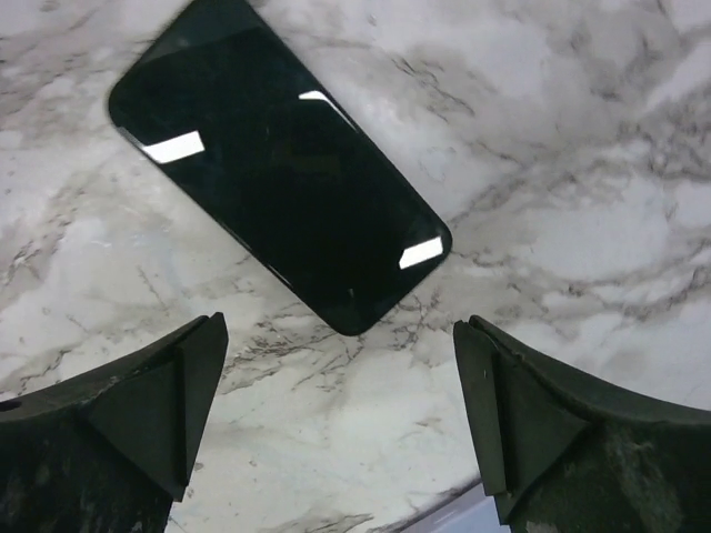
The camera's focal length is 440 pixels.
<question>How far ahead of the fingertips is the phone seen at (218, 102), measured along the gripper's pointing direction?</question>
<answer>Around 80 millimetres forward.</answer>
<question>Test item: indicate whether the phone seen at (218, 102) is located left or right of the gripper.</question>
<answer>Confirmed: left.</answer>
